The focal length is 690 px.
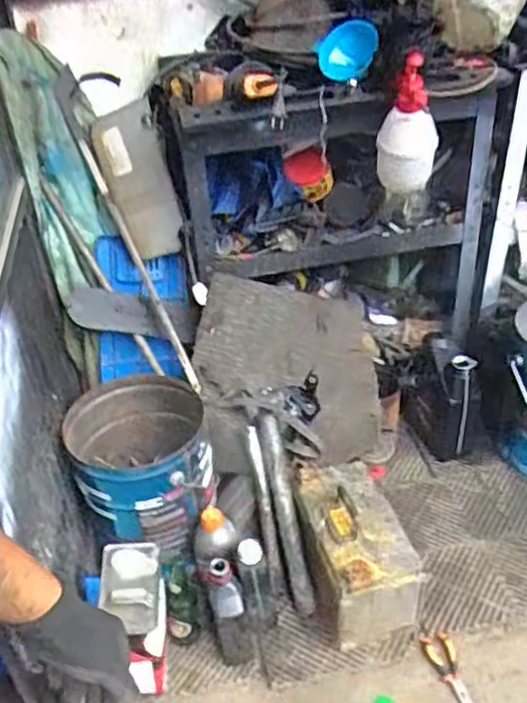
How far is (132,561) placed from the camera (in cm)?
123.0

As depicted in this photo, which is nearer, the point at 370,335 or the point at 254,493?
the point at 254,493

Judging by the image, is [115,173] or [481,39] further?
[115,173]

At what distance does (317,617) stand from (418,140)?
92.8 cm

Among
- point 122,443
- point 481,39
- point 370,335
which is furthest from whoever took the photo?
point 370,335

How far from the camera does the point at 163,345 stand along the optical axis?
4.855 feet

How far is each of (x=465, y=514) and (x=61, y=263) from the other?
1.040 m

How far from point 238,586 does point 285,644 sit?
20.0 cm

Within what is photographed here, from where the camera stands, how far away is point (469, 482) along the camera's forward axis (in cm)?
164.6

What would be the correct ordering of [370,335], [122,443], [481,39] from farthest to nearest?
[370,335] > [122,443] > [481,39]

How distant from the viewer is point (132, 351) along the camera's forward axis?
152.5cm

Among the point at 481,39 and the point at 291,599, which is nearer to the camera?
the point at 481,39

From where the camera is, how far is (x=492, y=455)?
1674mm

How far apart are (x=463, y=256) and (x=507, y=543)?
25.41 inches

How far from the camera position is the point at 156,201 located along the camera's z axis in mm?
1452

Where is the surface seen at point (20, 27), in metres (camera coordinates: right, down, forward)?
(-0.464, -0.619, 1.315)

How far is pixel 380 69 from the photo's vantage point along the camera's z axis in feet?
4.156

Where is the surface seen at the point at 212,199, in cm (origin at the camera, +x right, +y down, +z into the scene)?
(-10.5, -31.0, 141.3)

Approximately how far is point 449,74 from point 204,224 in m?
0.537

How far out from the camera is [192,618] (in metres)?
1.313

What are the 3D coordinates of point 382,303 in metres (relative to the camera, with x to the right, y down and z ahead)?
(0.302, -0.121, 1.780)

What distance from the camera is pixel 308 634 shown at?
1.367 m

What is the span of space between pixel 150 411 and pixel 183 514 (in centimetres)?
24.5
